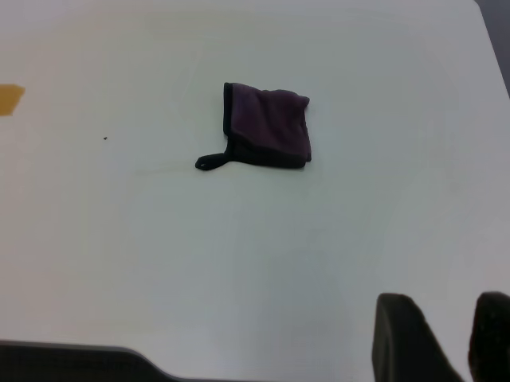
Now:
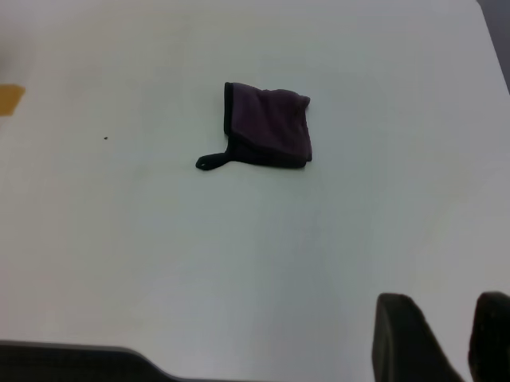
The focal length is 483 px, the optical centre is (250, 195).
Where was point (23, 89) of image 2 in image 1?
[23, 89]
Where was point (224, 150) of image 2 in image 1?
[223, 151]
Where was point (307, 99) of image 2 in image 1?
[307, 99]
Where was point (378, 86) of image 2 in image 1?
[378, 86]
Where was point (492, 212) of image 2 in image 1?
[492, 212]
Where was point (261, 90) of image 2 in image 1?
[261, 90]
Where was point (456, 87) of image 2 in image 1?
[455, 88]
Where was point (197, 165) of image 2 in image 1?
[196, 166]
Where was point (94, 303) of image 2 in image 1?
[93, 303]
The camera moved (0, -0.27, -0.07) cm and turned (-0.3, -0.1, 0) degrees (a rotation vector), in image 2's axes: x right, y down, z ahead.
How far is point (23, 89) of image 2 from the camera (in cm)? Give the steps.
Same point in image 1: (23, 89)
Lens distortion: small
Corrected for the turn = (23, 89) rotated by (0.3, 0.1, 0) degrees = (24, 86)
Parallax in y = 86 - 89 = -3 px, too small to triangulate
Depth by eye ≈ 61.7 cm
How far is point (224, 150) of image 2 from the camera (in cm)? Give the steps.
Same point in image 1: (223, 151)
Lens distortion: small
Corrected for the turn = (223, 151) rotated by (0.3, 0.1, 0) degrees = (224, 148)
Parallax in y = 148 - 150 = -2 px, too small to triangulate
Depth by eye ≈ 58.4 cm
